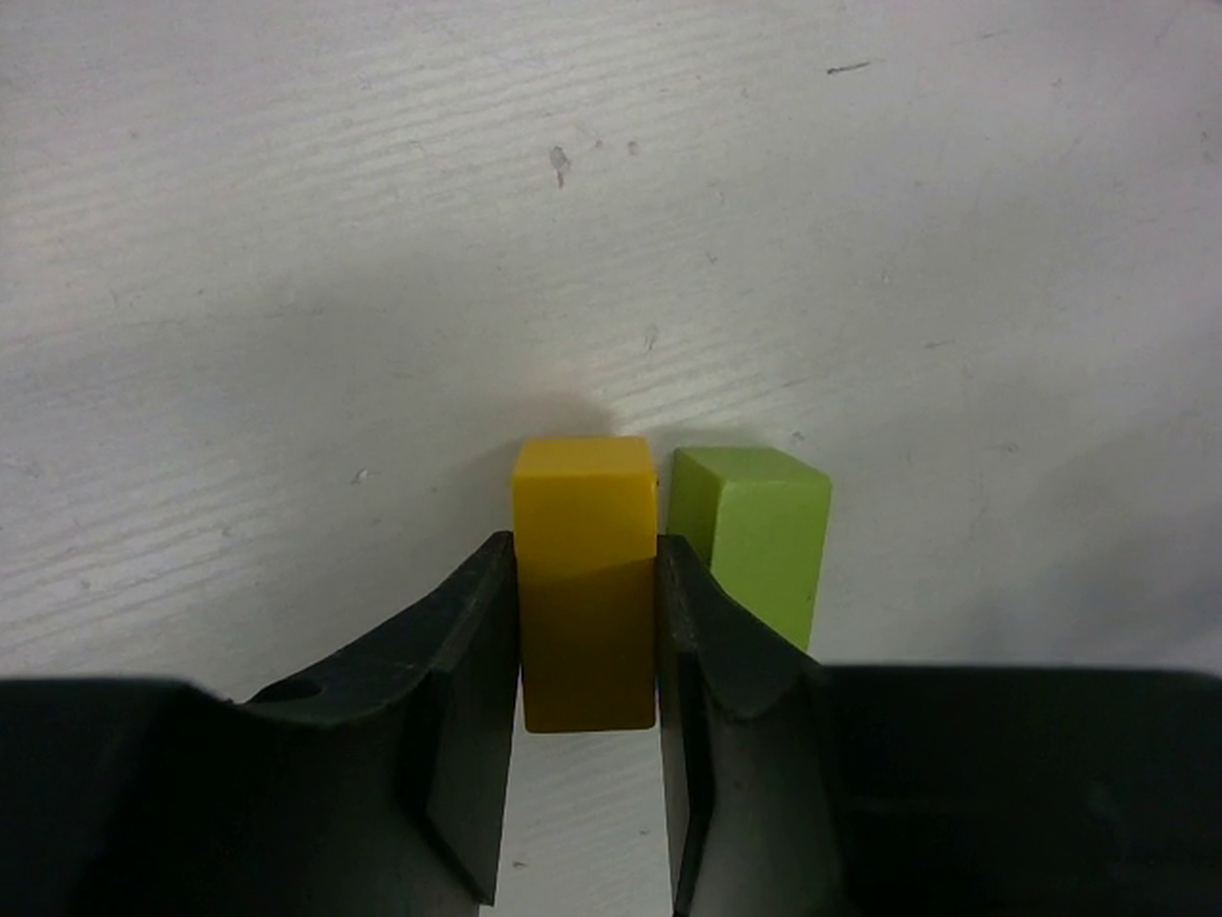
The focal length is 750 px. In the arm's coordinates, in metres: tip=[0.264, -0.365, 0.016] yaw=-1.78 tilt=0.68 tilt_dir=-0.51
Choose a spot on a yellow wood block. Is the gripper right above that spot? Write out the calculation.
Yellow wood block: at (587, 554)
Spot straight below the gripper: (582, 587)
Error right in the picture ≈ -0.002 m
Error up in the picture ≈ 0.012 m
Picture right, in the arm's axes = (cos(yaw), sin(yaw)) = (cos(-1.78), sin(-1.78)) = (-0.208, -0.978)
Picture up, in the arm's axes = (-sin(yaw), cos(yaw)) = (0.978, -0.208)
Move = error right * picture right + error up * picture up = -0.002 * (-0.208, -0.978) + 0.012 * (0.978, -0.208) = (0.012, -0.001) m
Target = tip + move = (0.264, -0.365) + (0.012, -0.001) = (0.276, -0.366) m
Distance to move = sqrt(0.012^2 + (-0.001)^2) = 0.012 m
Lined up (within 0.02 m)? 0.012 < 0.02, so yes
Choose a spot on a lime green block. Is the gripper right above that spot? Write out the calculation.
Lime green block: at (755, 535)
Spot straight below the gripper: (582, 587)
Error right in the picture ≈ 0.032 m
Error up in the picture ≈ 0.011 m
Picture right, in the arm's axes = (cos(yaw), sin(yaw)) = (cos(-1.78), sin(-1.78)) = (-0.208, -0.978)
Picture up, in the arm's axes = (-sin(yaw), cos(yaw)) = (0.978, -0.208)
Move = error right * picture right + error up * picture up = 0.032 * (-0.208, -0.978) + 0.011 * (0.978, -0.208) = (0.004, -0.034) m
Target = tip + move = (0.264, -0.365) + (0.004, -0.034) = (0.268, -0.399) m
Distance to move = sqrt(0.004^2 + (-0.034)^2) = 0.034 m
Lined up (within 0.02 m)? 0.034 >= 0.02, so no
